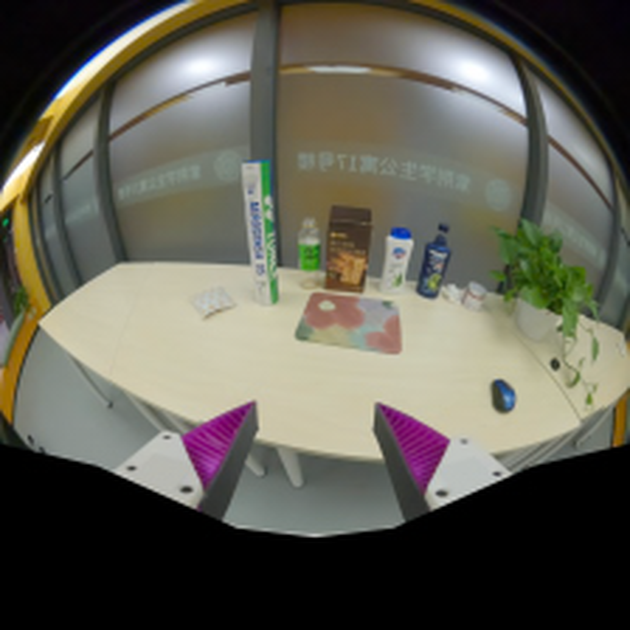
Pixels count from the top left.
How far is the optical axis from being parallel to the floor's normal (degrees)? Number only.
51
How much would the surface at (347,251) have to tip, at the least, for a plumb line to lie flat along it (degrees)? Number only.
1
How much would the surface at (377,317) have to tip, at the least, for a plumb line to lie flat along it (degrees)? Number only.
89
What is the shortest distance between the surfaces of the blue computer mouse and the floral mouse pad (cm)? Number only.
24.3
